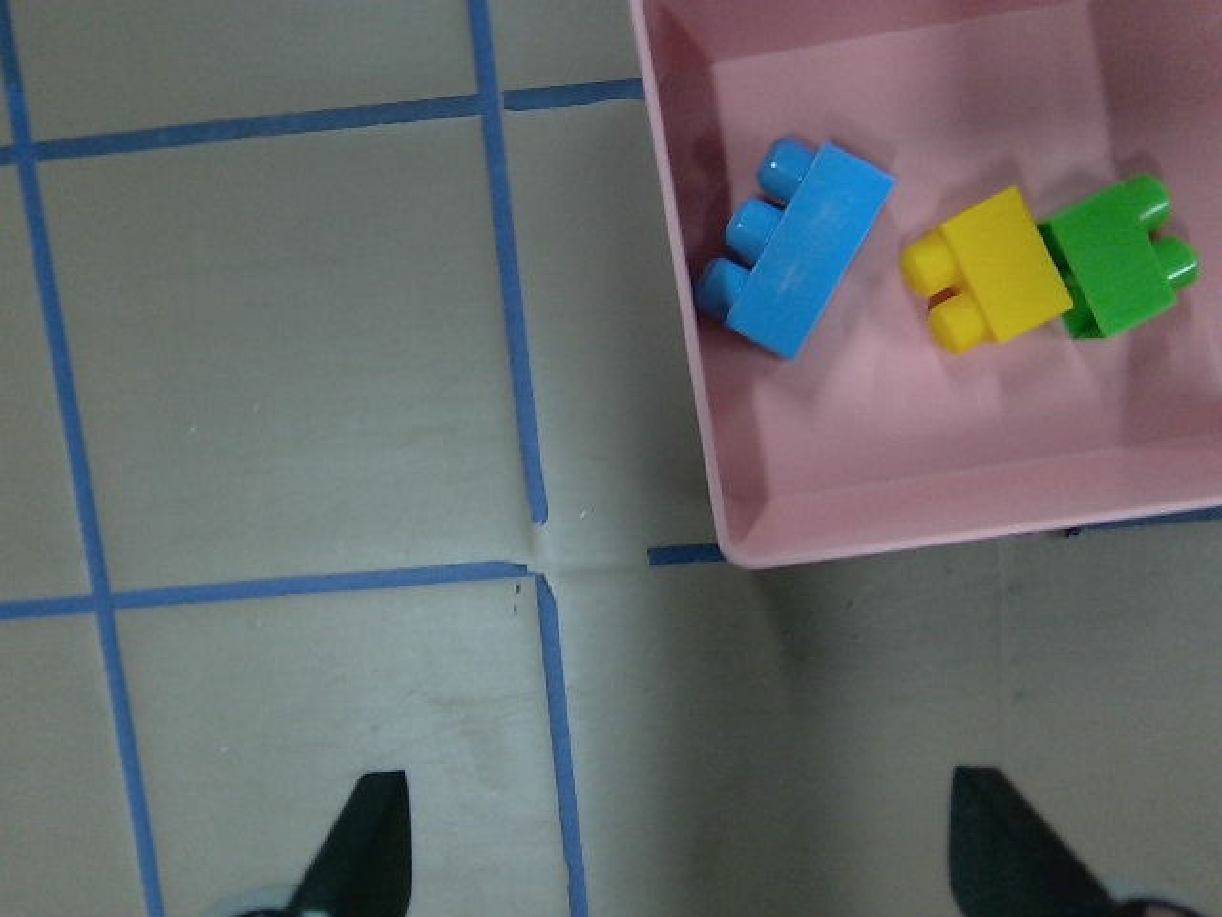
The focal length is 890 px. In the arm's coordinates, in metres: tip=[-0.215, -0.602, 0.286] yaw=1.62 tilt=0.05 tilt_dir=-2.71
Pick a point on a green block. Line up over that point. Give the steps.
Green block: at (1121, 276)
Where the gripper would land: (656, 535)
Error right in the picture ≈ 0.215 m
Error up in the picture ≈ 0.124 m
Picture right, in the arm's axes = (cos(yaw), sin(yaw)) = (cos(1.62), sin(1.62)) = (-0.049, 0.999)
Picture up, in the arm's axes = (-sin(yaw), cos(yaw)) = (-0.999, -0.049)
Move = error right * picture right + error up * picture up = 0.215 * (-0.049, 0.999) + 0.124 * (-0.999, -0.049) = (-0.134, 0.209) m
Target = tip + move = (-0.215, -0.602) + (-0.134, 0.209) = (-0.349, -0.393) m
Length of the move = sqrt((-0.134)^2 + 0.209^2) = 0.248 m
Lined up before moving (within 0.02 m)? 0.248 >= 0.02, so no
